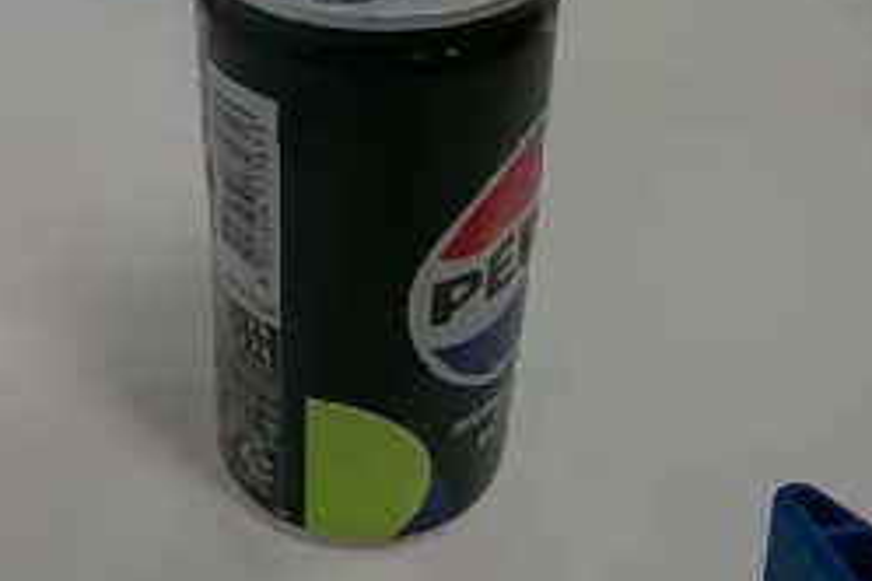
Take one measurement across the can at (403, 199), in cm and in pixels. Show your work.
Real span ≈ 4.9 cm
Opposite edges: (211, 199), (537, 199)
Apparent span = 537 - 211 = 326 px
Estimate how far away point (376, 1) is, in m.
0.181
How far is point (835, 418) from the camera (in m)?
0.251
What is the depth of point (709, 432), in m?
0.249
